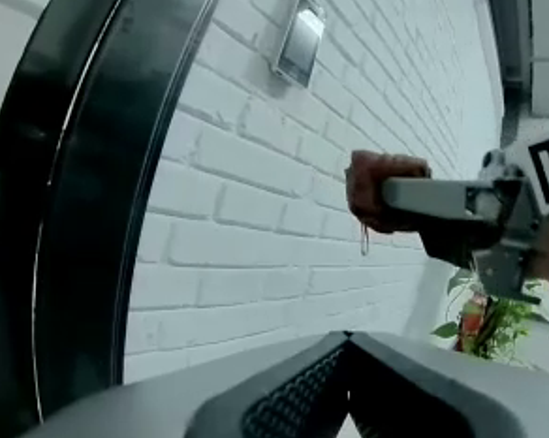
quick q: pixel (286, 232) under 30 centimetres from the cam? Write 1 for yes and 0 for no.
0

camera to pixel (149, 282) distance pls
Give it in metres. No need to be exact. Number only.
0.37

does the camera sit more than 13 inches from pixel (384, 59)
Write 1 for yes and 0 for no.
1

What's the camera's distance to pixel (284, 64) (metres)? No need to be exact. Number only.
0.40

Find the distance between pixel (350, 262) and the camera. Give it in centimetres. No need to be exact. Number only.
70

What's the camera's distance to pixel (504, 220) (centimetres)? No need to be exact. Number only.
18

